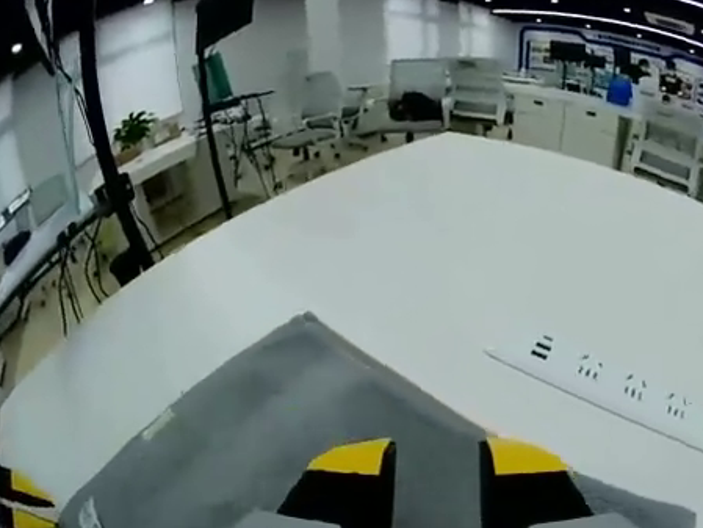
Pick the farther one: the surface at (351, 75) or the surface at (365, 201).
The surface at (351, 75).
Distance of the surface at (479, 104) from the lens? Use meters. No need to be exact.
2.2 meters.
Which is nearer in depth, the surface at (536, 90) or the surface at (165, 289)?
The surface at (165, 289).
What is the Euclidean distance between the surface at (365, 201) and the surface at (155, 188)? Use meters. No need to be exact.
3.3 meters.
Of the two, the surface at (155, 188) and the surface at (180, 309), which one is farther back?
The surface at (155, 188).
